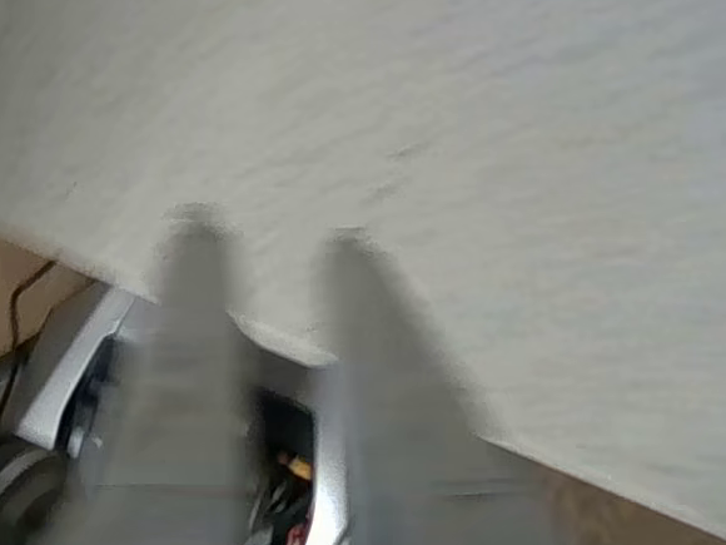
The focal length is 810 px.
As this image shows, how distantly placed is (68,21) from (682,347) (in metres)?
0.204

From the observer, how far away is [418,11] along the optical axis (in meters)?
0.228

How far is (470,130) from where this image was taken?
0.229 m

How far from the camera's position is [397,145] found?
0.234 metres

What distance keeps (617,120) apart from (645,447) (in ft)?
0.284

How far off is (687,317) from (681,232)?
0.072 feet

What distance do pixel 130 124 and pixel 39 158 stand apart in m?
0.037

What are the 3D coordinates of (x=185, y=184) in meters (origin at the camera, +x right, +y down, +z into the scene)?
(-0.056, -0.028, 0.249)

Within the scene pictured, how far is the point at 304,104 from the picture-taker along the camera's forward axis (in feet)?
0.781

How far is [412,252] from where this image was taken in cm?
23.7

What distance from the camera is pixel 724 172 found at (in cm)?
21.6

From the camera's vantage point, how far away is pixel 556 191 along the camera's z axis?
226 millimetres

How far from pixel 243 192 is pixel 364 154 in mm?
39

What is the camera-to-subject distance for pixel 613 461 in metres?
0.233

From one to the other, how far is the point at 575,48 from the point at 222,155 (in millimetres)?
101

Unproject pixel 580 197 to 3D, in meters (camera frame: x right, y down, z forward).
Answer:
(0.055, -0.019, 0.225)

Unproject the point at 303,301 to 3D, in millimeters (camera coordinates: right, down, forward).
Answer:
(-19, 9, 248)

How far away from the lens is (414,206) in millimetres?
235
